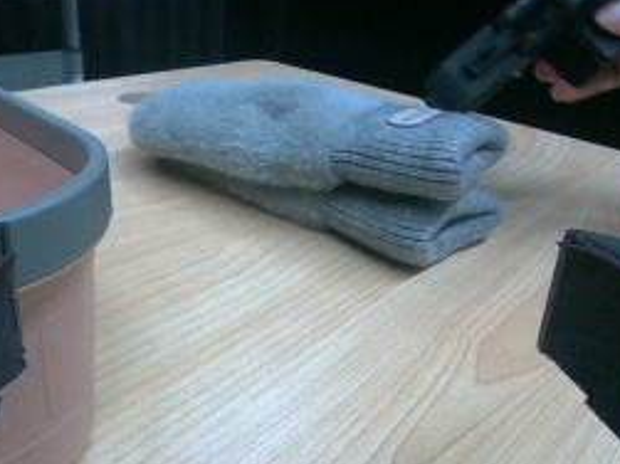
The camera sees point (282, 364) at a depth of 20.1 cm.
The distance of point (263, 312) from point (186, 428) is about 7.0 cm.
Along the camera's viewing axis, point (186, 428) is 16.8 cm out.
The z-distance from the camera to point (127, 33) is 212.3 cm.
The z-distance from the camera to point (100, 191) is 11.7 cm.
